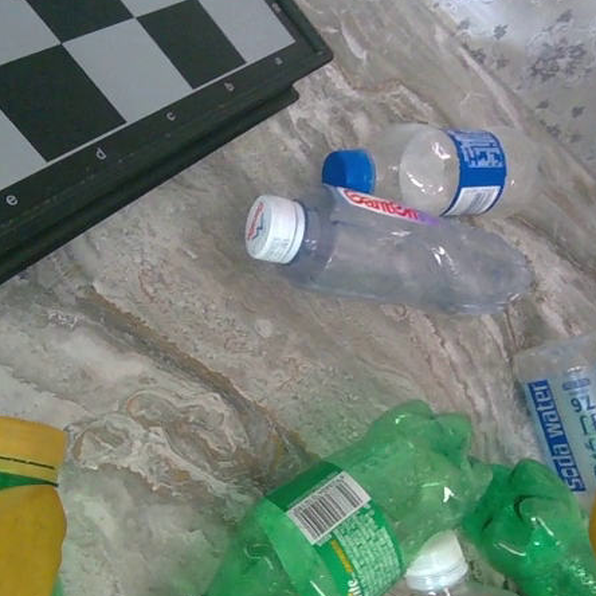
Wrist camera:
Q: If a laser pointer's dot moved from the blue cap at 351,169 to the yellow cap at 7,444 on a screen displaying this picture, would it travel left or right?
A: Left.
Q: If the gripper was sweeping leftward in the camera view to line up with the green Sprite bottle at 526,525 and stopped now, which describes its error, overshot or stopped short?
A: Overshot.
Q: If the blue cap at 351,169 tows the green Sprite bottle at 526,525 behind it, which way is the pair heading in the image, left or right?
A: Left.
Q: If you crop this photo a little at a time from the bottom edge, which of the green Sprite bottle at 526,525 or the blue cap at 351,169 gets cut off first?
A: The green Sprite bottle.
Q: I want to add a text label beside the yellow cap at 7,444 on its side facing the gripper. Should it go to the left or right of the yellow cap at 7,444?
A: Right.
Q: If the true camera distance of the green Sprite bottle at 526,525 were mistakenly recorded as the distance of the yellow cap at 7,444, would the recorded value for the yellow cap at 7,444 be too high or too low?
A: Too high.
